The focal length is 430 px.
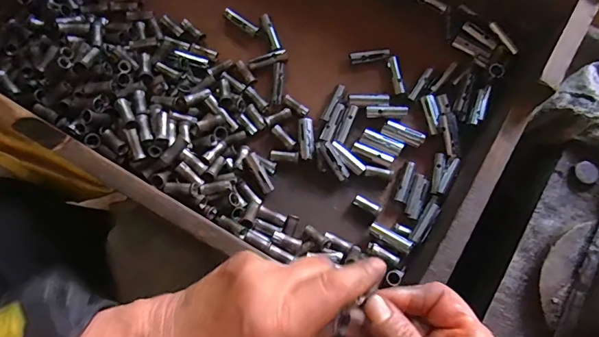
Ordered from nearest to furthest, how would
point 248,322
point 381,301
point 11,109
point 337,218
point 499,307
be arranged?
point 248,322 → point 381,301 → point 11,109 → point 499,307 → point 337,218

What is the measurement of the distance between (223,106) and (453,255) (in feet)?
0.735

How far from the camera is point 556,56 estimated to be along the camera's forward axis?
1.077 feet

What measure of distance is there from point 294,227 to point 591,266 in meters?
0.226

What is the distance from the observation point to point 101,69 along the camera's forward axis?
358 millimetres

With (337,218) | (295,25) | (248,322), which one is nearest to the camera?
(248,322)

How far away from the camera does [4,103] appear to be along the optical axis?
0.967 ft

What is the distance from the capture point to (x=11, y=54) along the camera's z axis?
37.1 centimetres

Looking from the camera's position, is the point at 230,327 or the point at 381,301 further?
the point at 381,301

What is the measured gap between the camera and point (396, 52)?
16.33 inches

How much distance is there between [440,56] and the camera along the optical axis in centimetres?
40.6

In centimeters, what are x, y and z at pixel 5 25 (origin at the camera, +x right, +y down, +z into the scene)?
(-26.3, -12.8, 38.2)

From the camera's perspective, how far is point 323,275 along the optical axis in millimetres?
232

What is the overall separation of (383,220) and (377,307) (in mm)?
137

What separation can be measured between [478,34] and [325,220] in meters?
0.229

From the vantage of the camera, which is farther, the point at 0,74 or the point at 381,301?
the point at 0,74

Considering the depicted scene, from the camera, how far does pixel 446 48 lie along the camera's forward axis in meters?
0.407

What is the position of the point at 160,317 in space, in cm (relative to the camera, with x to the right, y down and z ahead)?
(-8.1, 8.7, 25.1)

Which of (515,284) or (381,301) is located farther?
(515,284)

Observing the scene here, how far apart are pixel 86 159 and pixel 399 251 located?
0.258 meters

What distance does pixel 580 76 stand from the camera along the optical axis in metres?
0.375

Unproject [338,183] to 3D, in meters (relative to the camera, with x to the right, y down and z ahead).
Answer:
(0.035, 0.013, 0.385)

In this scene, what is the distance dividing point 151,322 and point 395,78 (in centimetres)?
28.3
